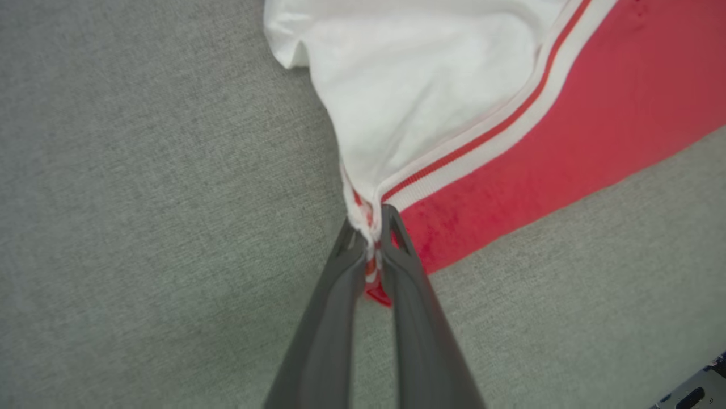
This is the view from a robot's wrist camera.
Is the separation between the point at (x=161, y=109) and the camera under 20cm?
Answer:
yes
Estimate depth: the point at (x=87, y=241).
Answer:
11.0cm
Farther one, the point at (x=114, y=58) or the point at (x=630, y=319)?
Answer:
the point at (x=630, y=319)
Please report the distance between the lens and the point at (x=518, y=352).
Answer:
13.0cm
